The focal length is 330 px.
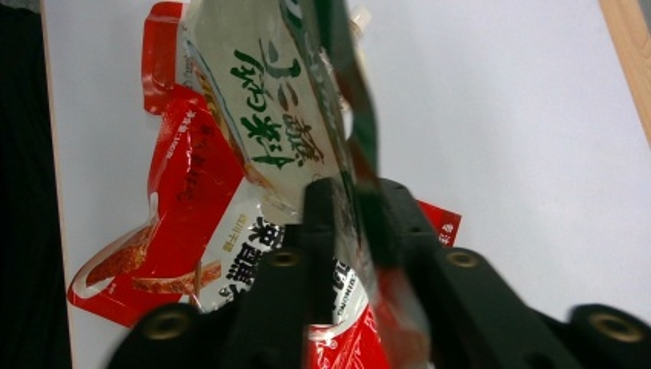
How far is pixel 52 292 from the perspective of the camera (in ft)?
0.847

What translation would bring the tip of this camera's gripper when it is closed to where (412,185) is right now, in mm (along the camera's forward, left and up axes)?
(151, -60, 6)

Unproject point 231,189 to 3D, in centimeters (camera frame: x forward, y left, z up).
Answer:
(22.1, 6.2, -0.4)

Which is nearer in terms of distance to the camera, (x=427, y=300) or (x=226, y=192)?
(x=427, y=300)

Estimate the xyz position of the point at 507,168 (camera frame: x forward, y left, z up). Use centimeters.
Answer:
(28.4, -15.6, 1.3)

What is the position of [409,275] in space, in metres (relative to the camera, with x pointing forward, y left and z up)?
(0.073, -0.018, -0.020)

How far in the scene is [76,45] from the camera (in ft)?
0.767

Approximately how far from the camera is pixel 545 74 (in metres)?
0.311

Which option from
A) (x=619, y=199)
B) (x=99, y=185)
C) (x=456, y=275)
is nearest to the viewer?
(x=456, y=275)

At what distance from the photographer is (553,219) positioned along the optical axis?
28.3 centimetres

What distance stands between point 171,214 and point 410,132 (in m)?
0.188

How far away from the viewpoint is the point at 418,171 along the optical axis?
26.7cm

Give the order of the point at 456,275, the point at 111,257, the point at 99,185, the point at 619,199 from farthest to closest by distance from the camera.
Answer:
1. the point at 619,199
2. the point at 99,185
3. the point at 111,257
4. the point at 456,275

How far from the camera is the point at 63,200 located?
21.5 cm

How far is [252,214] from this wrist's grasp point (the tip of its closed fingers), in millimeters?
129

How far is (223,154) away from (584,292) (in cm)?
30.9

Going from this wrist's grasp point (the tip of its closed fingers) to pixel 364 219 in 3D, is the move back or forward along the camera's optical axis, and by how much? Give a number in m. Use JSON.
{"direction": "back", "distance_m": 0.028}

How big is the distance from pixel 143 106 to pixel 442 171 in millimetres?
232

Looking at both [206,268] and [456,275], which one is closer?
[456,275]

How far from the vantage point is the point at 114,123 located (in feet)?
0.751

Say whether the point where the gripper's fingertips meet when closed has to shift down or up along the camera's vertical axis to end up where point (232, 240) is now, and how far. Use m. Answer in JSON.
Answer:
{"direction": "down", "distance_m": 0.031}

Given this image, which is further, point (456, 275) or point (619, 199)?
point (619, 199)

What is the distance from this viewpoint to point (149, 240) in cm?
19.6

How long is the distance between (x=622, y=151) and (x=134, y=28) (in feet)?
1.426

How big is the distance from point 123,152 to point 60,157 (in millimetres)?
38

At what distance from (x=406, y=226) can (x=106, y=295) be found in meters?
0.191

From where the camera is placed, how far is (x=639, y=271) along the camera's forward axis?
0.290m
